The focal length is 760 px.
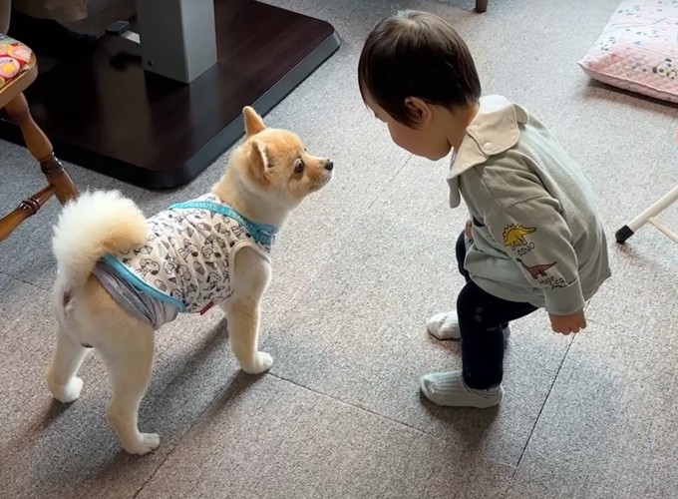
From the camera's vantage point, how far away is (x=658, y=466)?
1.38 meters

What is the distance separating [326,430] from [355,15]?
1736 mm

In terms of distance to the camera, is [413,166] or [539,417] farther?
[413,166]

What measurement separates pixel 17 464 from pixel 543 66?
1924 millimetres

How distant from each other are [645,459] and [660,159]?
1.00m

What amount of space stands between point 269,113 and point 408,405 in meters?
1.08

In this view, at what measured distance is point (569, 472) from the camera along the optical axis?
1369mm

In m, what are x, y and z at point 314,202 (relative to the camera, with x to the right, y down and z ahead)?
(-0.06, -0.12, 1.92)

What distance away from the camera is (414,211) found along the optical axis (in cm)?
191

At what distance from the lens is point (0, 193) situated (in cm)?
190

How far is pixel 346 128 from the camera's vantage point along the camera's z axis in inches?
85.8

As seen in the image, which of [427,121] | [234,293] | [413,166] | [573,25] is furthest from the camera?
[573,25]

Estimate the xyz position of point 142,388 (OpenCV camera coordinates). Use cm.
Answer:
(-32, 23, 125)

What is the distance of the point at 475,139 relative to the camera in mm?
1106

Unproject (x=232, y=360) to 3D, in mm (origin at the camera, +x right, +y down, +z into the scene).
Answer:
(-213, 223, 1529)

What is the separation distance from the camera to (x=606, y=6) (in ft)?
9.16

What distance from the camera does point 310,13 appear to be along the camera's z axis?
8.85ft

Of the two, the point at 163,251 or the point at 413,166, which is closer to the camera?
the point at 163,251

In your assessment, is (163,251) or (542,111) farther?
(542,111)

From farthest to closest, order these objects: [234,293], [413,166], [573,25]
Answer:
[573,25], [413,166], [234,293]

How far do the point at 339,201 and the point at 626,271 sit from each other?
0.71 meters

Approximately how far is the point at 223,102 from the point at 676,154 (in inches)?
50.3

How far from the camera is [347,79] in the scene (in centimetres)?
237
